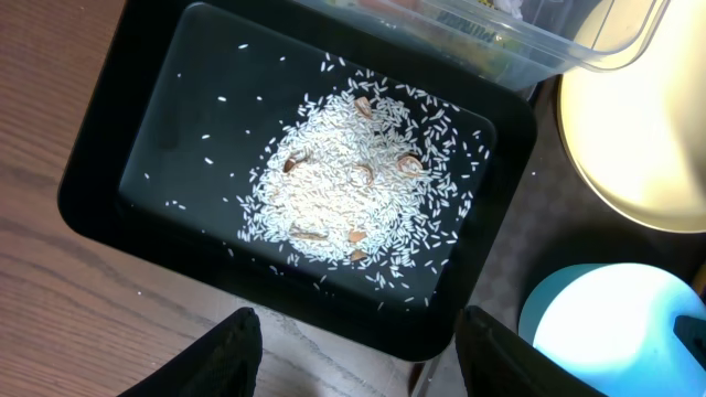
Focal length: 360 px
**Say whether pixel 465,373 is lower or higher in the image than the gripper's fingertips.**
Pixel 465,373 is lower in the image.

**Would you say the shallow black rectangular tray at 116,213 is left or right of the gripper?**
Left, as far as I can tell.

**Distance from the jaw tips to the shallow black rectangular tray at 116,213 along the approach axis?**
Estimated 16.0 centimeters.

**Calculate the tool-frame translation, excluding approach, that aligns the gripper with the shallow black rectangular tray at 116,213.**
It's 17.6 centimeters to the left and 5.3 centimeters down.

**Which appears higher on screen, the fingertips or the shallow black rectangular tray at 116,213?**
In the photo, the shallow black rectangular tray at 116,213 appears higher than the fingertips.

